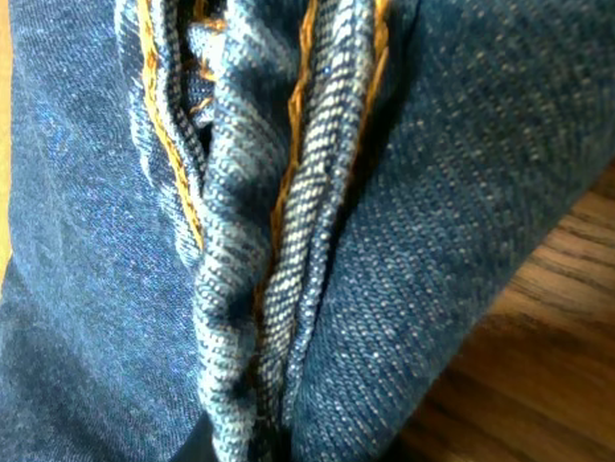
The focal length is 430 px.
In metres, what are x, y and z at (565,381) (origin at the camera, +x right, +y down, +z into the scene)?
(0.046, 0.027, 0.077)

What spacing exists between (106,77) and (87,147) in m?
0.023

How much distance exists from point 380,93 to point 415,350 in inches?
1.73

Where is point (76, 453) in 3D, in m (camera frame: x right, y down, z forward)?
(-0.077, 0.074, 0.139)

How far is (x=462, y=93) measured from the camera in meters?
0.070

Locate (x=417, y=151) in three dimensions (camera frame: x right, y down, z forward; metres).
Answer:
(0.018, -0.013, 0.072)

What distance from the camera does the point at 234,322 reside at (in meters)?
0.077

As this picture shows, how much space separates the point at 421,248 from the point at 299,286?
24 mm

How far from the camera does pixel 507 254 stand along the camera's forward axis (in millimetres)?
70

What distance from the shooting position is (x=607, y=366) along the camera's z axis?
7.3 cm

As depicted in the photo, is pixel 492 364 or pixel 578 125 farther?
pixel 492 364

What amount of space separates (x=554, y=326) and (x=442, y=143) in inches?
1.55

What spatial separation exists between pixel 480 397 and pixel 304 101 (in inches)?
2.65

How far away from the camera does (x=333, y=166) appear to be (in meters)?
0.077

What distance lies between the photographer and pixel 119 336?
5.23 inches

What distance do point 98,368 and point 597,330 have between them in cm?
14.2

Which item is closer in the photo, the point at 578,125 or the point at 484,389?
the point at 578,125

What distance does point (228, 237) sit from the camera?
0.251 ft

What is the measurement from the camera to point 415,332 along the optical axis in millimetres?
69

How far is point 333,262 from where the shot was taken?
0.078 metres
